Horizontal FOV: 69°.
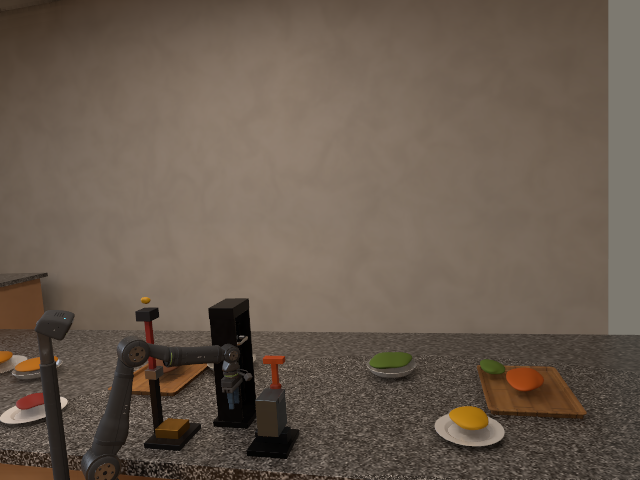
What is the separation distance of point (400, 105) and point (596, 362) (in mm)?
2414

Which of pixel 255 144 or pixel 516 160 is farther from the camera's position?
pixel 255 144

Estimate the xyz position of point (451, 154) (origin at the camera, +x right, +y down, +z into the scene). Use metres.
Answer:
(1.100, -0.715, 3.861)

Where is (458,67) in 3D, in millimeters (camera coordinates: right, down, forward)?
(1132, -1410, 3774)

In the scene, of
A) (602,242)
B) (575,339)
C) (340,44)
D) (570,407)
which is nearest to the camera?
(570,407)

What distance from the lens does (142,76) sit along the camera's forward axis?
441.6 centimetres

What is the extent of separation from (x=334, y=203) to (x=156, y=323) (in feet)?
7.242

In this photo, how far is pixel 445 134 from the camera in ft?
12.644

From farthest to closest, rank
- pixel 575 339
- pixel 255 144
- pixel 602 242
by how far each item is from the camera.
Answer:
pixel 255 144 > pixel 602 242 > pixel 575 339

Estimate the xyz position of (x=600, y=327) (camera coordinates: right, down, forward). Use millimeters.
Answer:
(2278, 711, 3748)

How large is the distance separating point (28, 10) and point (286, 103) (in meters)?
2.869

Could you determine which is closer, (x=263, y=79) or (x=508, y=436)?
(x=508, y=436)

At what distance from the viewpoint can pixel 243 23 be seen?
4.137 m

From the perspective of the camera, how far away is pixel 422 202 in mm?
3957

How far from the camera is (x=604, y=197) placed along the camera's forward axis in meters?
3.638

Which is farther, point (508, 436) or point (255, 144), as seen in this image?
point (255, 144)

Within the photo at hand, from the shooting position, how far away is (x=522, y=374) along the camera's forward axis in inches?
89.07

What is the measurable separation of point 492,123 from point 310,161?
61.31 inches

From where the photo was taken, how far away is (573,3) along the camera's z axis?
3540mm

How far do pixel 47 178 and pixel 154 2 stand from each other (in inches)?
82.17

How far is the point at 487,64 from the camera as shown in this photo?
3723 millimetres

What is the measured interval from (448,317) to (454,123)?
165.1cm

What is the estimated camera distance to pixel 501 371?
2.382 meters
